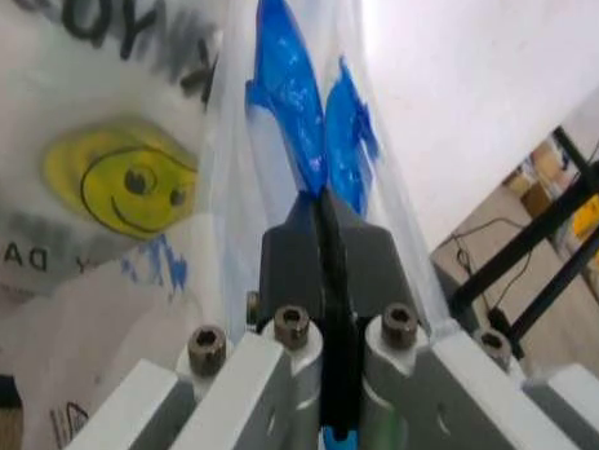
> Need depth of the point at (270, 279) from the camera. Measure in centimetres.
approximately 10.4 centimetres
> depth from camera for the point at (160, 102)
Measure in centimetres.
approximately 28.6 centimetres
> How far from the point at (160, 102) is the point at (424, 193) in centimetres?
approximately 38.2 centimetres
> How far into the scene is the point at (551, 182), counting from the camera in centimetres?
approximately 338.0 centimetres
> Measure the point at (71, 241) to the point at (551, 182), straight line. Measure in centimetres.
approximately 376.6 centimetres
> Give the depth of the point at (147, 176) relative to the camera. Measure in centimetres.
approximately 30.9 centimetres
> Range to the point at (424, 193) in centimetres?
approximately 56.4 centimetres
